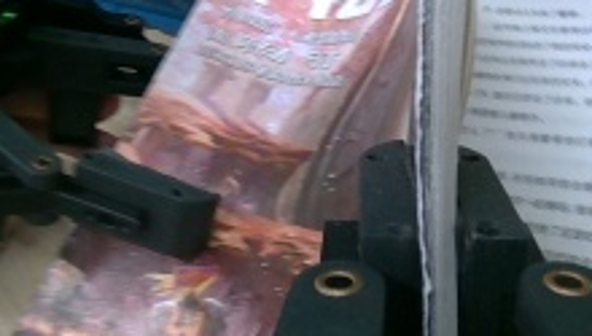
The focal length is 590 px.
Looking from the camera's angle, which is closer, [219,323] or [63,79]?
[219,323]

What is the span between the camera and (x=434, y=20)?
72 mm

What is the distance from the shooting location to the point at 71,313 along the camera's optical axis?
181mm

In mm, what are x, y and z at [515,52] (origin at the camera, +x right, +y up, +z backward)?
(77, 40, -196)

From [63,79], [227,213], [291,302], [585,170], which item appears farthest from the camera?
[63,79]

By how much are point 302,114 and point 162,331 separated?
7.4cm

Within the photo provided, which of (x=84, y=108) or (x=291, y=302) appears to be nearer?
(x=291, y=302)

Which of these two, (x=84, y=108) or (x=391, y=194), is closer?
(x=391, y=194)

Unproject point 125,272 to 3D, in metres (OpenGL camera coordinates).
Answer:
(-0.049, -0.031, -0.180)

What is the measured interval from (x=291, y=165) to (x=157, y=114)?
5.3cm

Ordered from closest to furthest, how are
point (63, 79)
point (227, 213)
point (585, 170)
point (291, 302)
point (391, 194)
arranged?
point (291, 302) < point (391, 194) < point (585, 170) < point (227, 213) < point (63, 79)

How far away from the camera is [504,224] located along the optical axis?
0.253ft

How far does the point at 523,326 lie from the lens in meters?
0.067

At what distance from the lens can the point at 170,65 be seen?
0.678 feet

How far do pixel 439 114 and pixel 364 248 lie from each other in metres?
0.021

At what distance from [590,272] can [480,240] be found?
0.046 ft

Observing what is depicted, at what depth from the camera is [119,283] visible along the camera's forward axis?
0.179m

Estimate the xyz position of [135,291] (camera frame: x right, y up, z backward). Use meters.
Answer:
(-0.045, -0.036, -0.176)

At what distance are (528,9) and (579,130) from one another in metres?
0.059

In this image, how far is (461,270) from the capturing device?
0.077m

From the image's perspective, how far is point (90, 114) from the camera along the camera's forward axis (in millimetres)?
234

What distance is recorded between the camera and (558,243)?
15.2 centimetres

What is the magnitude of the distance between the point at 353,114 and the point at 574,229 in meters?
0.070
